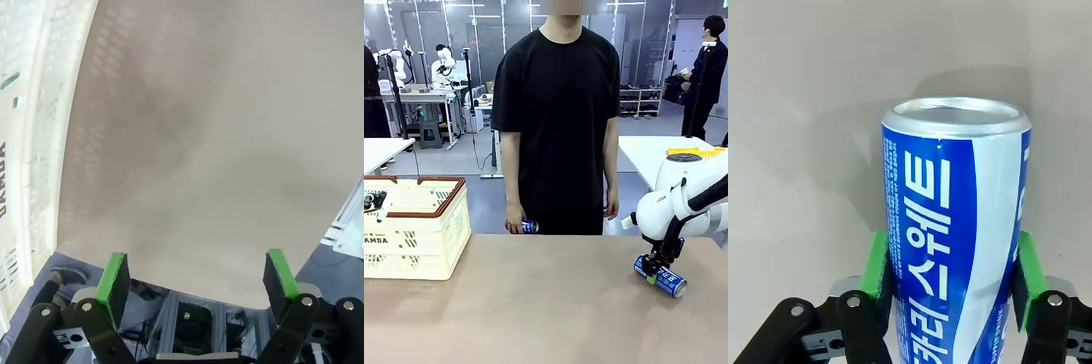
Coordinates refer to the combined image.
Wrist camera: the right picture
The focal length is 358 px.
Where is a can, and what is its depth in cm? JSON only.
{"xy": [952, 221], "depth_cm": 10.5}
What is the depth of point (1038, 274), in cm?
11.6
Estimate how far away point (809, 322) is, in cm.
9.0
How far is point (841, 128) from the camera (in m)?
0.14
